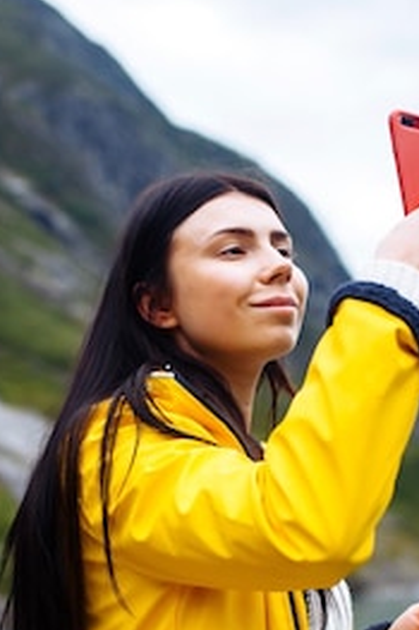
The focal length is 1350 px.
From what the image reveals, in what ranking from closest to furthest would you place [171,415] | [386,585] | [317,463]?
[317,463]
[171,415]
[386,585]

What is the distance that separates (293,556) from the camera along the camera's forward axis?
6.33ft

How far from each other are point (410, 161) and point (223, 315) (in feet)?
1.47

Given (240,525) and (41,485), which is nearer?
(240,525)

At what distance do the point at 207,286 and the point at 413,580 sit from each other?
2686 inches

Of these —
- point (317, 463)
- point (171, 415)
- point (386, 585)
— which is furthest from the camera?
point (386, 585)

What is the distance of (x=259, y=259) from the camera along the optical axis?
2447 millimetres

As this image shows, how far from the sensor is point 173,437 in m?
2.21

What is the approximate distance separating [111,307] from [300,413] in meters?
0.70

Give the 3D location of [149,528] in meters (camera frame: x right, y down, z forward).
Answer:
(-0.09, 0.33, 2.08)

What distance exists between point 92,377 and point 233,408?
0.27 m

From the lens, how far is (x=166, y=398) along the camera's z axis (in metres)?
2.31

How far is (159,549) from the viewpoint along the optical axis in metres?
2.08

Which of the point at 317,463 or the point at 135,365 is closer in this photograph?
the point at 317,463

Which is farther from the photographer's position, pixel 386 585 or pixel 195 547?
pixel 386 585

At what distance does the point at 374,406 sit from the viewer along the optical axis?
195 centimetres

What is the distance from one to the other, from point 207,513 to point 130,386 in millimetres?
380

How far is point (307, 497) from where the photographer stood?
1922 mm

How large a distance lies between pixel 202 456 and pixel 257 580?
0.72 feet

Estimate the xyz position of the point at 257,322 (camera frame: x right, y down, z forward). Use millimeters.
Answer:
(85, 13, 2415)

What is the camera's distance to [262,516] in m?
1.94

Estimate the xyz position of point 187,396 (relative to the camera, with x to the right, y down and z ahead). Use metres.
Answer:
(-0.04, 0.14, 2.33)

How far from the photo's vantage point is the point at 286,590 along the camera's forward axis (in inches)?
82.1
